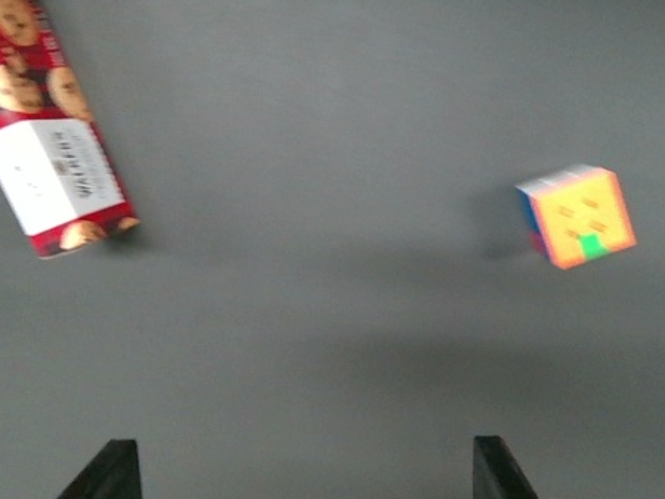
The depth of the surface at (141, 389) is 19.6 in.
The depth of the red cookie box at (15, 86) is 14.4 in.
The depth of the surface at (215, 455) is 20.2 in.
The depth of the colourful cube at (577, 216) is 15.7 in.
